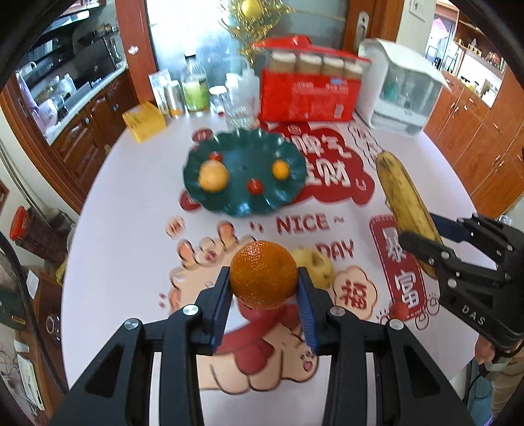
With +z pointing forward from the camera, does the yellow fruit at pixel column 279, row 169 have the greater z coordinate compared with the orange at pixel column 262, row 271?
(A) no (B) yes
(B)
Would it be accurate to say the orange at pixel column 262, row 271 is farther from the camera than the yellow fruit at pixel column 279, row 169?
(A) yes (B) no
(B)
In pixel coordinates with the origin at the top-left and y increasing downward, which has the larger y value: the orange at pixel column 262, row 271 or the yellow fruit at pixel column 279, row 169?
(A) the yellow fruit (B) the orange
(B)
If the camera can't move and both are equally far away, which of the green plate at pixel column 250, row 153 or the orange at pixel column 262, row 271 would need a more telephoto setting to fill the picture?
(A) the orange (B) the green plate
(A)
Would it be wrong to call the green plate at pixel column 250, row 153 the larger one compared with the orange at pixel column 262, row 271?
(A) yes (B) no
(B)
